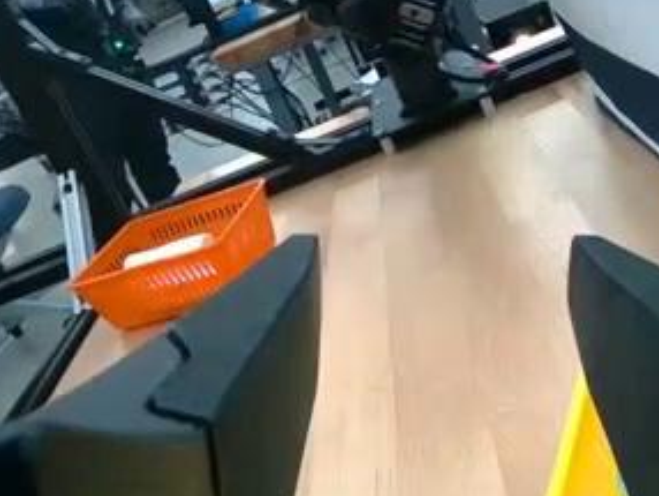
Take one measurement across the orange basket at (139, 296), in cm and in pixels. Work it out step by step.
True span ≈ 16.4 cm
Edge pixels: (75, 291), (273, 230)
Span in the image = √((273 - 75)² + (291 - 230)²) = 207 px
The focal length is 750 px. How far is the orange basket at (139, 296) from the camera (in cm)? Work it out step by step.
Distance from the camera = focal length · true span / span in the image = 750 · 16.4 / 207 = 59.4 cm
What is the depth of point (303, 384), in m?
0.090
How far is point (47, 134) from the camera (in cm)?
75.1
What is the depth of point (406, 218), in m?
0.602
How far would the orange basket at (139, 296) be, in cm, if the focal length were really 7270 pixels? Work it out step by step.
Distance from the camera = focal length · true span / span in the image = 7270 · 16.4 / 207 = 576.0 cm
